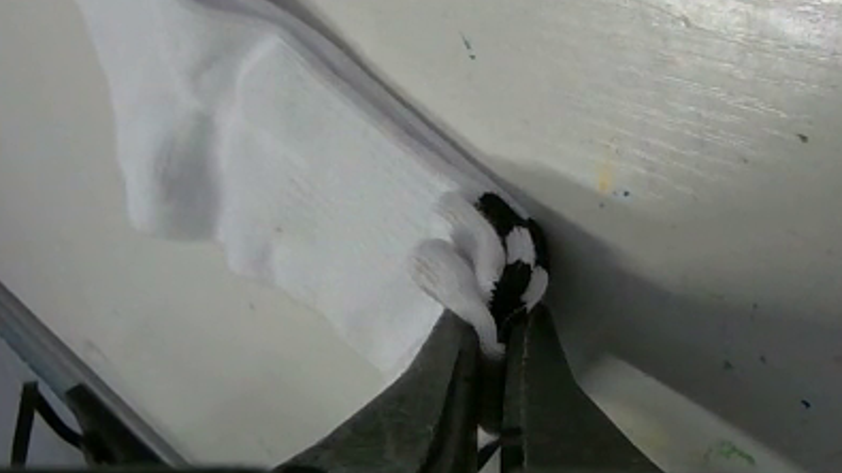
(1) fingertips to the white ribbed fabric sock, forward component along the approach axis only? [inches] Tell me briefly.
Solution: It's 2.0 inches.
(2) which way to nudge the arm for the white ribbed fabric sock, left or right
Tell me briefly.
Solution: Left, I think.
